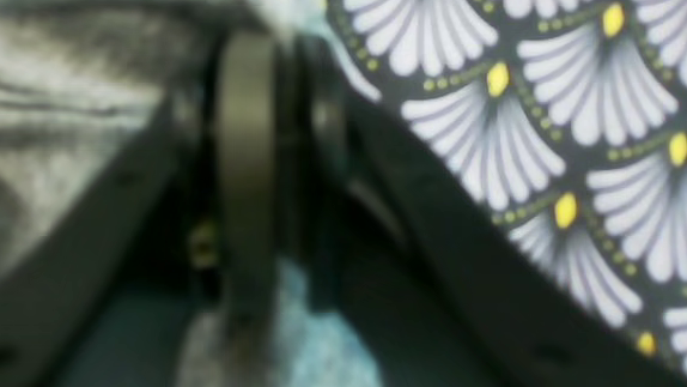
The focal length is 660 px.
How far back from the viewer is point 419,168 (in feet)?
0.282

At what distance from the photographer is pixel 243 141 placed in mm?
93

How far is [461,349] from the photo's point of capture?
6.5 cm

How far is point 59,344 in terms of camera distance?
5.8 cm

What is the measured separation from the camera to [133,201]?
0.079 m

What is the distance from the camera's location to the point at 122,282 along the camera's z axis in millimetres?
68

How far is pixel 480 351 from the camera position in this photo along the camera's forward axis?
0.062 meters

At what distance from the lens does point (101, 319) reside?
0.063 m
